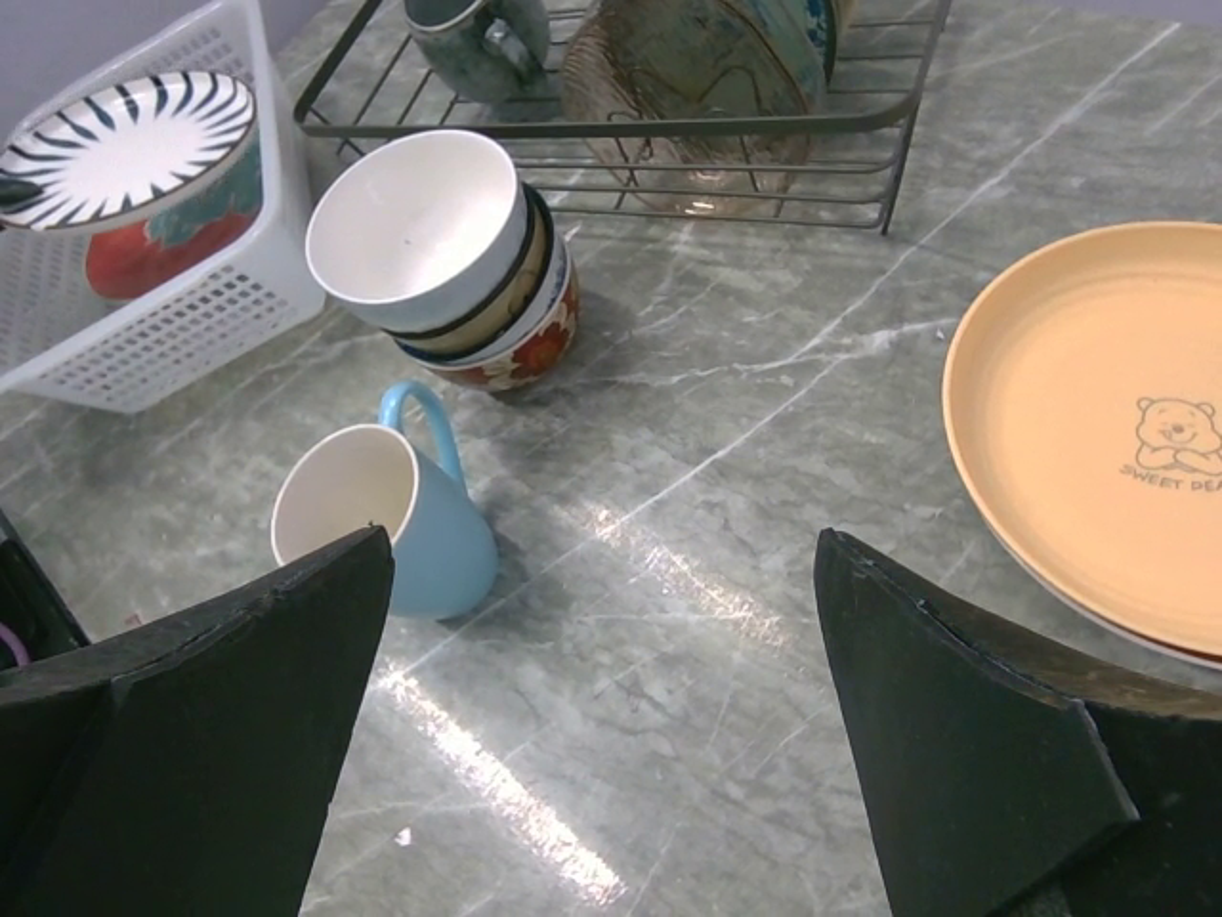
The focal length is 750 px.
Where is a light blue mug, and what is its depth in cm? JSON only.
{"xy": [363, 476], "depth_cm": 38.7}
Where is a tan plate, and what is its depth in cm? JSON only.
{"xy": [1083, 363], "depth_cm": 34.5}
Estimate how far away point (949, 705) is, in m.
0.086
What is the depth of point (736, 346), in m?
0.444
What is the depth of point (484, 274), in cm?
37.1
